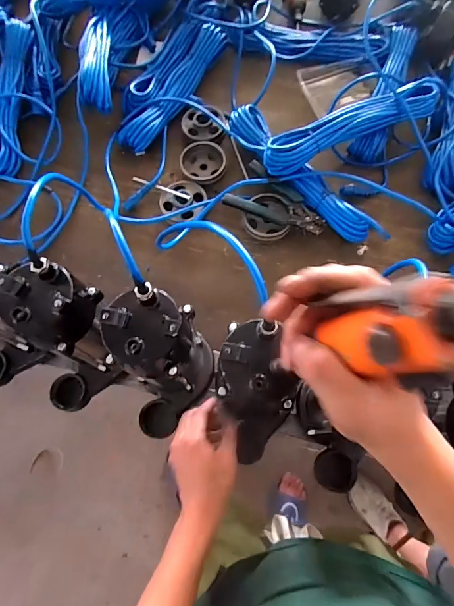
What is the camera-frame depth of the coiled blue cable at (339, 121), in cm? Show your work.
Edges: (263, 163), (439, 89)
Physical size across the line of sight ≈ 35.2 cm
Size in pixels = √((439 − 263)² + (163 − 89)²) = 191 px
Focal length ≈ 370 px
Distance from the camera = focal length × physical size / size in pixels = 370 × 35.2 / 191 = 68.2 cm
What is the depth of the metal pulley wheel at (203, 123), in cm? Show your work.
Edges: (180, 120), (226, 120)
Physical size across the line of sight ≈ 9.3 cm
Size in pixels = 226 − 180 = 46 px
Distance from the camera = focal length × physical size / size in pixels = 370 × 9.3 / 46 = 74.8 cm
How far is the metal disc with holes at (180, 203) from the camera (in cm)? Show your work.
Edges: (158, 199), (206, 199)
Physical size across the line of sight ≈ 8.9 cm
Size in pixels = 206 − 158 = 48 px
Distance from the camera = focal length × physical size / size in pixels = 370 × 8.9 / 48 = 68.6 cm
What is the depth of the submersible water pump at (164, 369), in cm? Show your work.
Edges: (114, 299), (173, 433)
Physical size across the line of sight ≈ 18.5 cm
Size in pixels = √((173 − 114)² + (433 − 299)²) = 146 px
Distance from the camera = focal length × physical size / size in pixels = 370 × 18.5 / 146 = 46.9 cm
